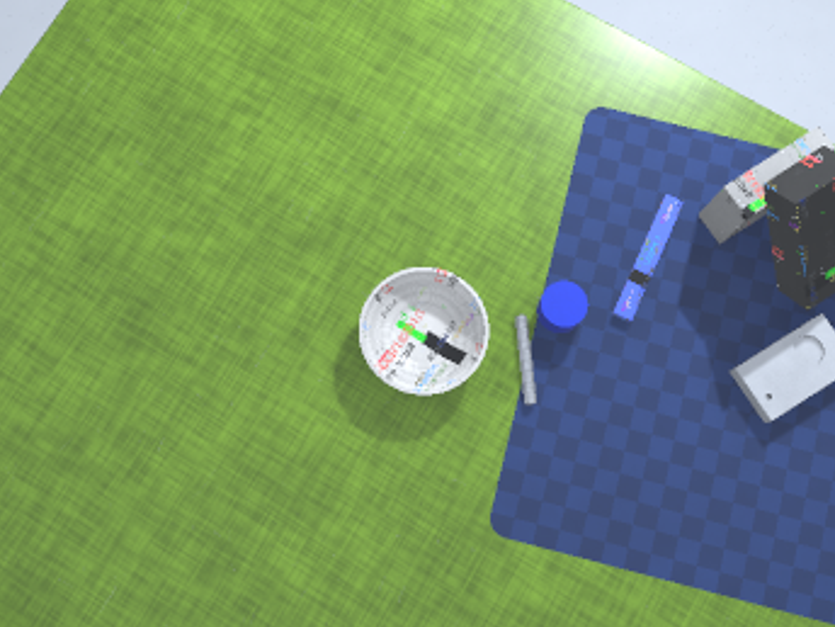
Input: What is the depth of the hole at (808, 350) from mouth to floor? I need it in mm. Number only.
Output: 3
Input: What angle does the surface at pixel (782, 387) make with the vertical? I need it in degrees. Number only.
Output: 89
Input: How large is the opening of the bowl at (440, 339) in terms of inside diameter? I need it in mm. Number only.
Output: 98
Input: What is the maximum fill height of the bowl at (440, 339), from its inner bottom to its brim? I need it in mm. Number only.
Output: 24
